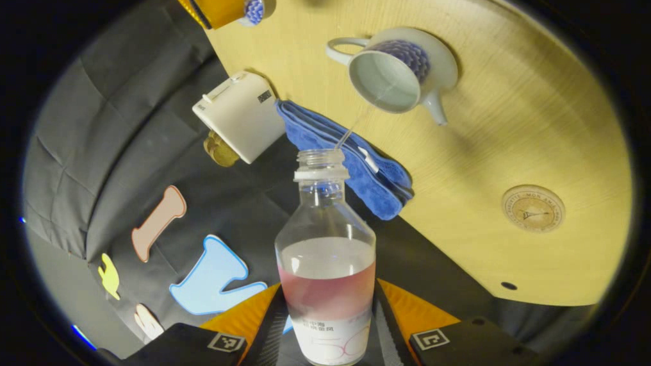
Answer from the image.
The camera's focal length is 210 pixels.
pixel 377,125 to pixel 457,236 dist (meters): 0.33
depth reading for pixel 258,203 (meters): 0.52
camera depth of pixel 358,167 (meters): 0.39
